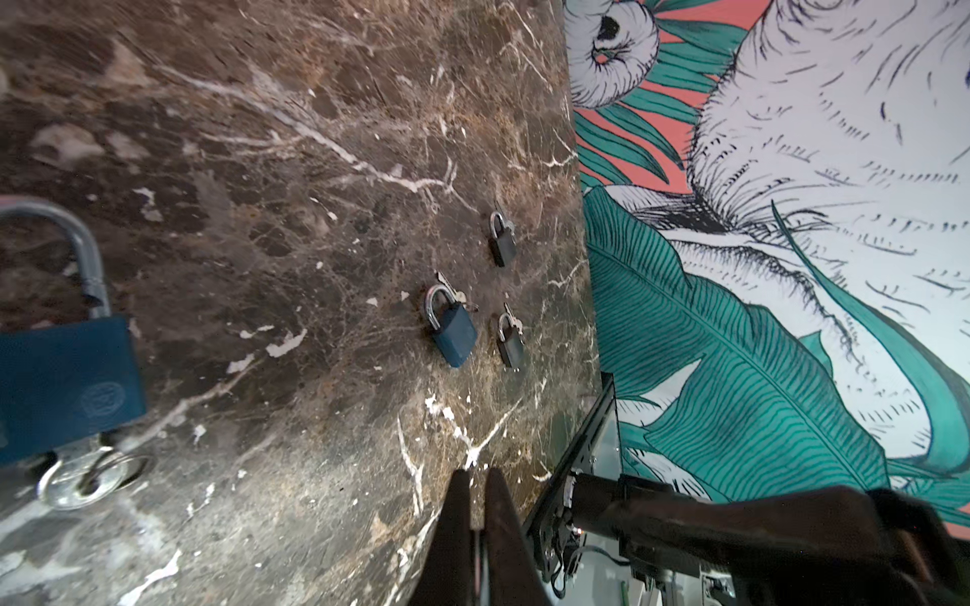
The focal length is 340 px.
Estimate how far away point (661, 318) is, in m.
0.643
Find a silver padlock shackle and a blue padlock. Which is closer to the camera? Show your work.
Silver padlock shackle: at (92, 270), depth ≈ 11.6 cm
Blue padlock: at (452, 333), depth ≈ 26.3 cm
Compare the depths: 11.6 < 26.3
Closer to the camera: silver padlock shackle
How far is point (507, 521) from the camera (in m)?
0.072
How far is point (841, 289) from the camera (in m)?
0.501
